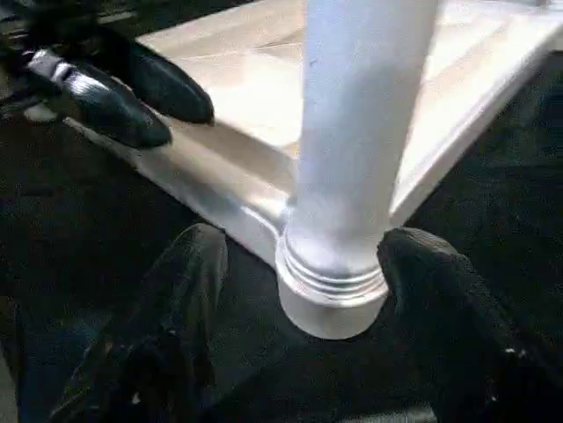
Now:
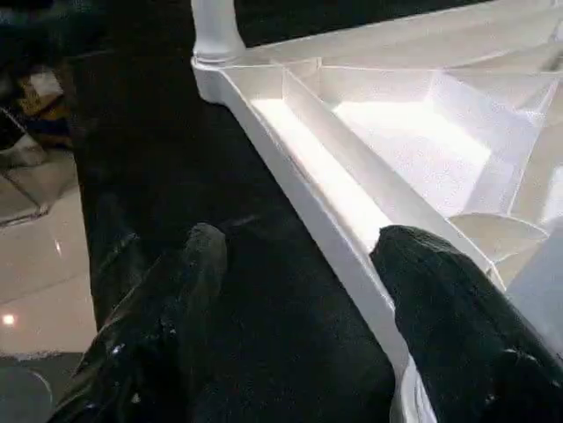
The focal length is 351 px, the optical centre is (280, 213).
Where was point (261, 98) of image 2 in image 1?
hidden
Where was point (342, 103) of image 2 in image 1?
hidden
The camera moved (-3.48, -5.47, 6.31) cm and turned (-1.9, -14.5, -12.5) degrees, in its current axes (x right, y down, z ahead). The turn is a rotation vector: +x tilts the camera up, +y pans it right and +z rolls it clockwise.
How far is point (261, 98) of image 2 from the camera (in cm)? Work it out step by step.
In image 1: hidden, so can't triangulate
Depth ≈ 31.8 cm
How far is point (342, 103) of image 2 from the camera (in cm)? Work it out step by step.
In image 1: hidden, so can't triangulate
Depth ≈ 34.4 cm
